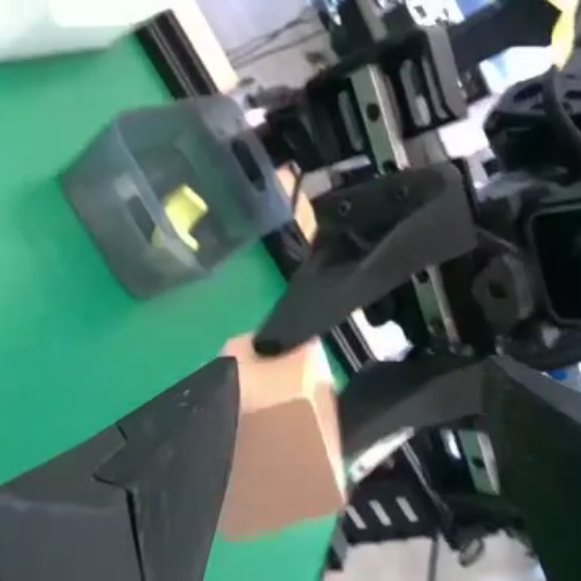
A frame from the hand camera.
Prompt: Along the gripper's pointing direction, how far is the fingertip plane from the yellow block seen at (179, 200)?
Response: about 38.2 cm

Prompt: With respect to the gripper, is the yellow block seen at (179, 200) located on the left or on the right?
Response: left

